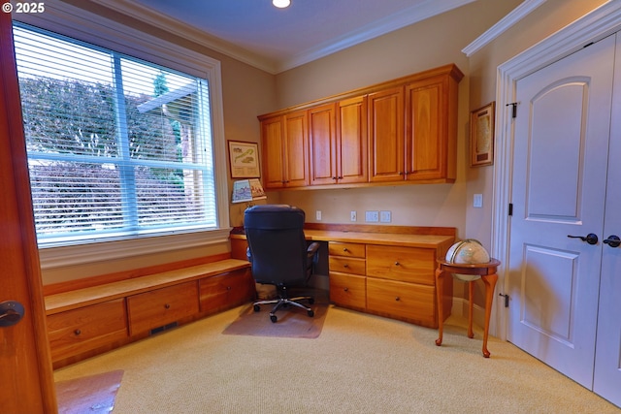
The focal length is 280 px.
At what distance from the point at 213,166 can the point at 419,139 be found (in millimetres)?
2253

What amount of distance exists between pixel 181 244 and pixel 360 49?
296cm

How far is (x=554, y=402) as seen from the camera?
1591 millimetres

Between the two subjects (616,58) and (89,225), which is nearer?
(616,58)

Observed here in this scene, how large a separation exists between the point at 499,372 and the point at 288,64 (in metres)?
3.92

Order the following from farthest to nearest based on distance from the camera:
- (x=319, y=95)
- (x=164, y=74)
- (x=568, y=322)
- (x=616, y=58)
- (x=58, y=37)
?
(x=319, y=95) → (x=164, y=74) → (x=58, y=37) → (x=568, y=322) → (x=616, y=58)

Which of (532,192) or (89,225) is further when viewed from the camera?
(89,225)

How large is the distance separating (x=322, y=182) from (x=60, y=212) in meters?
2.42

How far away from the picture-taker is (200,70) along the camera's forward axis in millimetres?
3133

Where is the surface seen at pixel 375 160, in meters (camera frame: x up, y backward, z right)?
(0.48, -2.86, 0.67)

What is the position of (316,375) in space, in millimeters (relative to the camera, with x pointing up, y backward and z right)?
(-1143, -1889, 43)

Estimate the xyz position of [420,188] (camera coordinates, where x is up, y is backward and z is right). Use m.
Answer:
(0.19, -2.92, 1.15)

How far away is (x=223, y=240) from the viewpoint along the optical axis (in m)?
3.37

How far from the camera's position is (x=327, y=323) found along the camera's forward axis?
8.73 feet

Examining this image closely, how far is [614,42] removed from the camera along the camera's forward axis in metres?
1.52

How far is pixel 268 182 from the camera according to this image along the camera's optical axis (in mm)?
3770

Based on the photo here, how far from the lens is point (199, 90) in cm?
317

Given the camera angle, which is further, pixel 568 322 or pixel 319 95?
pixel 319 95

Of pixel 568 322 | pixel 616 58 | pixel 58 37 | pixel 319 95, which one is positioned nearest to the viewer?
pixel 616 58

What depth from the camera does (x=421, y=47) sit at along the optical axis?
2816 millimetres

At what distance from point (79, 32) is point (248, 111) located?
5.72 feet

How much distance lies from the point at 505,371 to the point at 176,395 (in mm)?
2147

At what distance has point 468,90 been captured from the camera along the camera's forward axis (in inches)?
102
